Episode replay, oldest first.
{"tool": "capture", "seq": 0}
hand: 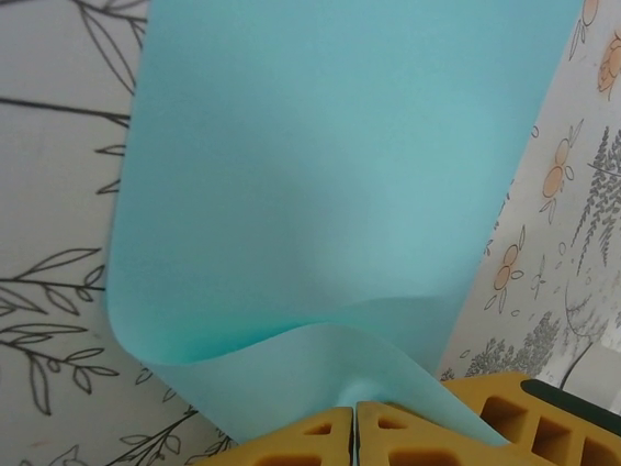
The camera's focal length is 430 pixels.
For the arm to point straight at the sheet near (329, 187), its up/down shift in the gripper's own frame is 0.05 m up.
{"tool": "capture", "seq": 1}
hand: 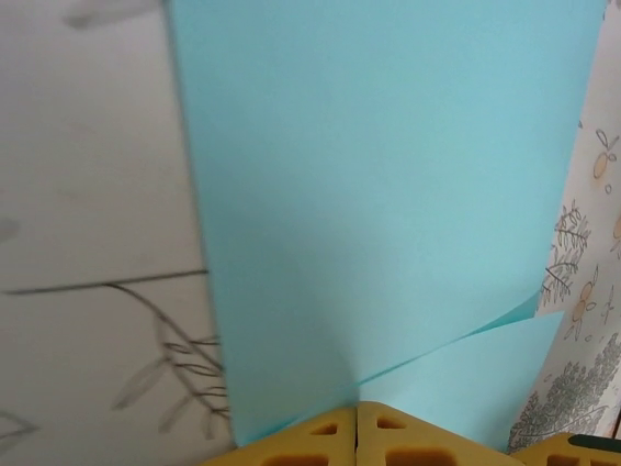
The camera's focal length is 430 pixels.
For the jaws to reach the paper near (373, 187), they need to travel 0.00 m to the right, 0.05 m up and 0.01 m forward.
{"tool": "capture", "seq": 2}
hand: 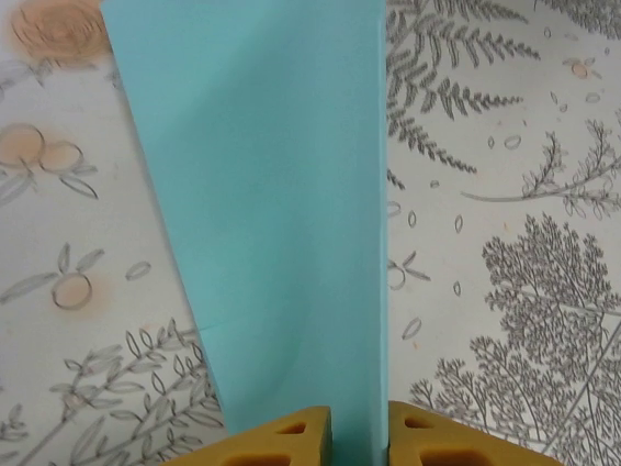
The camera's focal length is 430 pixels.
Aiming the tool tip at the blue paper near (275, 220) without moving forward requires 0.02 m to the left and 0.03 m up.
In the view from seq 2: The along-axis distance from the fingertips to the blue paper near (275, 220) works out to 0.04 m.
